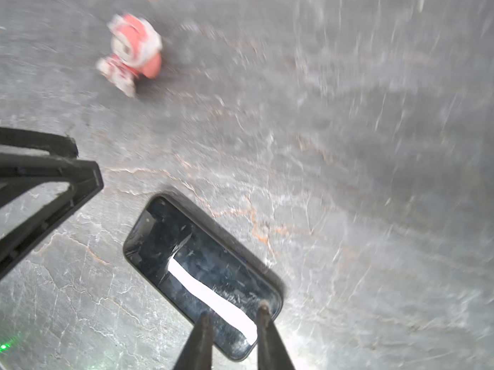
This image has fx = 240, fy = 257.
(1) How far past the fingertips, in the pointing direction, is the phone?
A: 102 millimetres
B: 221 millimetres
Solution: A
(2) Looking down from my wrist, is the phone off to my left?
A: No
B: Yes
Solution: B
